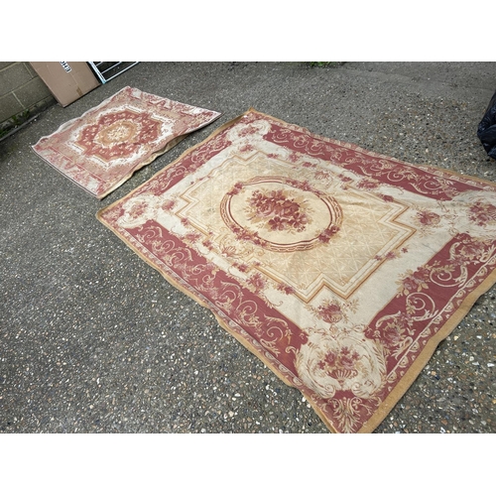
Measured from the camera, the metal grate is 3.69 m away.
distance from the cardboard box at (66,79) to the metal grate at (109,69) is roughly 0.47 m
